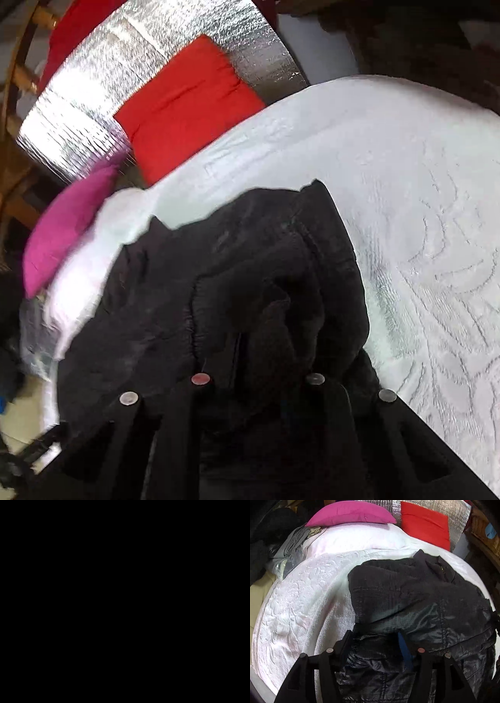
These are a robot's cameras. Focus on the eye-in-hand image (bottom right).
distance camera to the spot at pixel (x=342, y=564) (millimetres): 303
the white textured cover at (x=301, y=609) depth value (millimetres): 221
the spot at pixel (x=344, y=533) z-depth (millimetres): 326
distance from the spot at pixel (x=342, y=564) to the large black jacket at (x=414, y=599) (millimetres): 268
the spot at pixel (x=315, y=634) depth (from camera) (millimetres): 178
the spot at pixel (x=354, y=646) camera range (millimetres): 141
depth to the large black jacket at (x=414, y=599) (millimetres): 175
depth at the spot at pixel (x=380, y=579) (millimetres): 191
